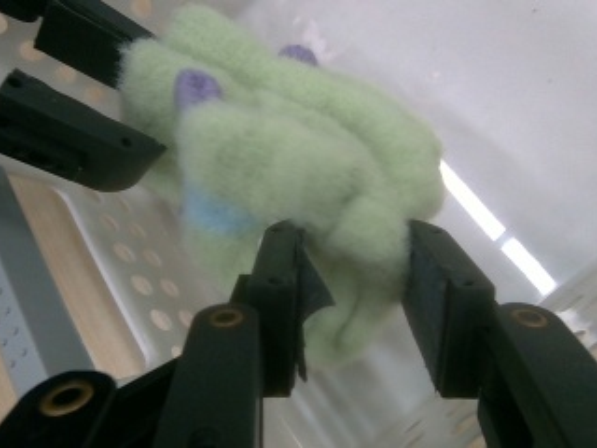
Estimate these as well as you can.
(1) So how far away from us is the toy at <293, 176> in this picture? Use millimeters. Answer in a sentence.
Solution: Relative to the camera, the toy at <293, 176> sits at a depth of 95 mm.
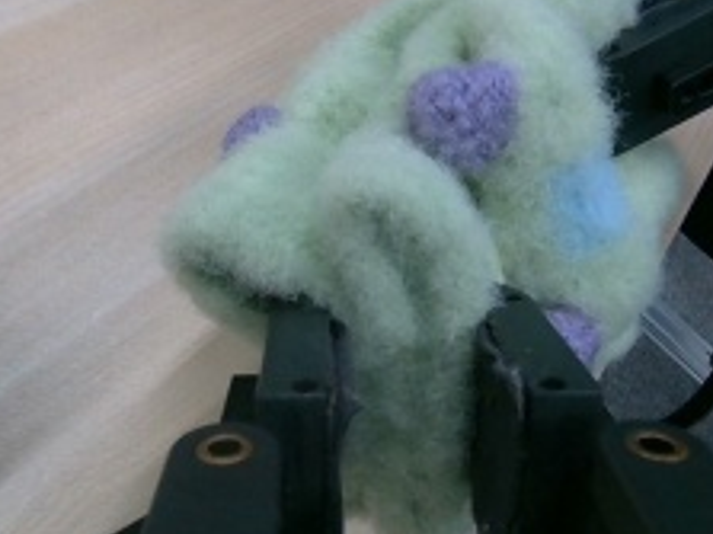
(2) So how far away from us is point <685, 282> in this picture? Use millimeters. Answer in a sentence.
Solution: Relative to the camera, point <685, 282> sits at a depth of 1471 mm.
